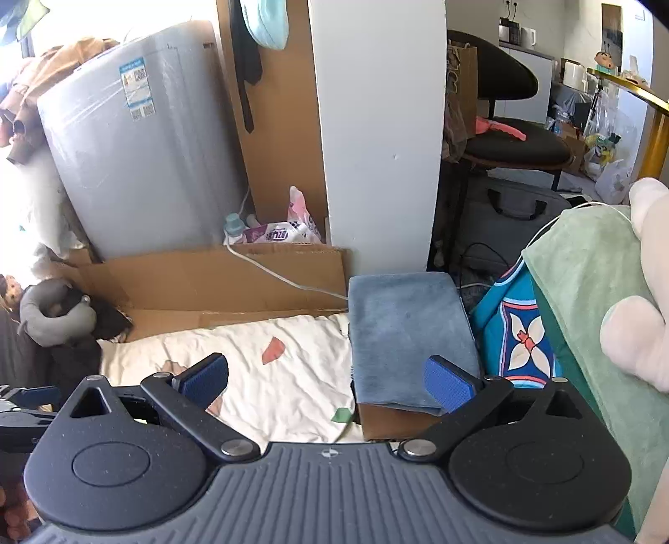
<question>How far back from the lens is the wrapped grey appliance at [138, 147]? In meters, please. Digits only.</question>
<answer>0.580</answer>
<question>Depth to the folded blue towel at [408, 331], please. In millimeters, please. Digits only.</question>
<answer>615</answer>
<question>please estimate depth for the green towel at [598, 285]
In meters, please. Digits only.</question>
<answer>0.318</answer>
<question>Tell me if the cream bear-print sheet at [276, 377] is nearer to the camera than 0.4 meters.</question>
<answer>nope</answer>
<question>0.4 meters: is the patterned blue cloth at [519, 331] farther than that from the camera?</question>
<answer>yep</answer>
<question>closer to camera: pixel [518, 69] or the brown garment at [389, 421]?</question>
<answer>brown garment at [389, 421]</answer>
